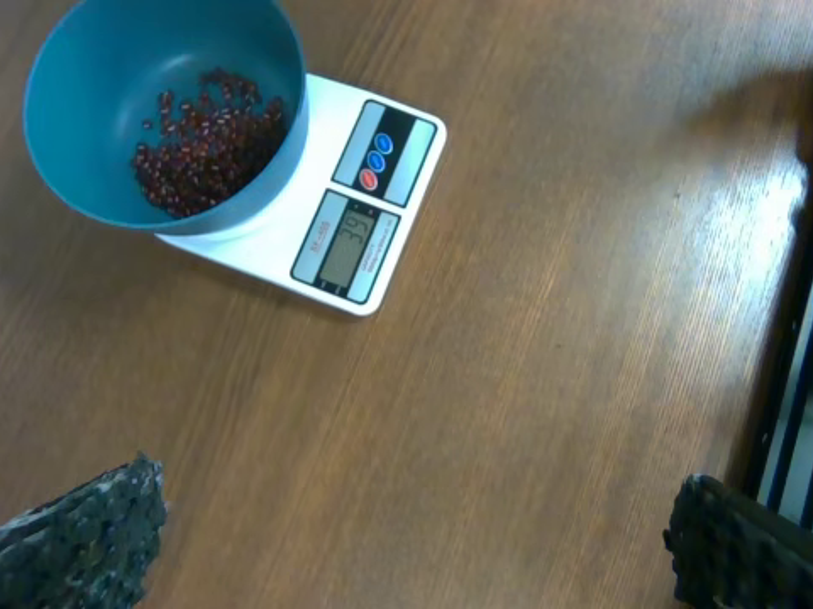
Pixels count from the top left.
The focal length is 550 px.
Q: After a 0.62 m push forward along its pointing axis, is the end effector still shy of the teal-blue bowl at (161, 110)?
Options: Yes | No
A: No
Q: After a 0.7 m push forward along its pointing axis, is the end effector still shy of the white scale at (361, 213)?
Options: Yes | No
A: No
Q: For the fingers to point straight at the teal-blue bowl at (161, 110), how much horizontal and vertical travel is needed?
Options: 0.185 m to the left, 0.027 m down | 0.185 m to the left, 0.027 m up | 0.185 m to the right, 0.027 m down | 0.185 m to the right, 0.027 m up
A: 0.185 m to the left, 0.027 m up
Q: How far to the left or right of where the gripper is pointing is the white scale at (361, 213)?
Options: 0.045 m to the right | 0.045 m to the left
A: 0.045 m to the left
